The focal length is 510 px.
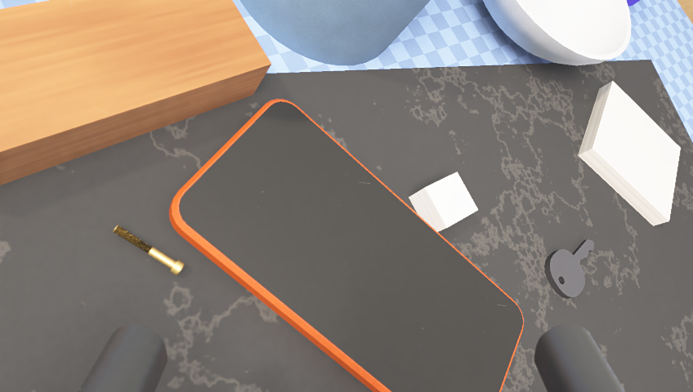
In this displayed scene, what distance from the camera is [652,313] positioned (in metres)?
0.280

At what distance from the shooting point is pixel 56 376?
0.144m

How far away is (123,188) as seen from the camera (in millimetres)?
171

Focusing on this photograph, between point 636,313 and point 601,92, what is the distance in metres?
0.142

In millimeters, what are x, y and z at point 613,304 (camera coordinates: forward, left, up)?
(267, -141, -57)

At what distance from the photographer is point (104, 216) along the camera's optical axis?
0.165 m

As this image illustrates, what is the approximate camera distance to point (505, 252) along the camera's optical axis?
243mm

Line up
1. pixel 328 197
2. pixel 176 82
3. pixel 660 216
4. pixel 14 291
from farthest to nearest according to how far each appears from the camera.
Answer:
pixel 660 216, pixel 328 197, pixel 176 82, pixel 14 291

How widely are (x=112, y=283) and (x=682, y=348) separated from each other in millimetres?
293

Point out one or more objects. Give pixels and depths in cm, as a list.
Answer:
- block [114, 73]: 15.9 cm
- key [567, 269]: 25.4 cm
- phone [346, 260]: 19.2 cm
- bolt [150, 250]: 16.4 cm
- tile [631, 153]: 30.7 cm

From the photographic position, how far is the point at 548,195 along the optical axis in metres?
0.273

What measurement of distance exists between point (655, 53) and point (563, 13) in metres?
0.116

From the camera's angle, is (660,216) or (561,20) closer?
(660,216)

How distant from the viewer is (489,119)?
27.1 centimetres

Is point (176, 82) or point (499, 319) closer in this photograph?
point (176, 82)

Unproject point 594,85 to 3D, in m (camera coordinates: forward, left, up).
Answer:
(0.333, -0.163, 0.073)

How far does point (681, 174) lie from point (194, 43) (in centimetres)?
33.2

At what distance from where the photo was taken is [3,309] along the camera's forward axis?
14.4 cm
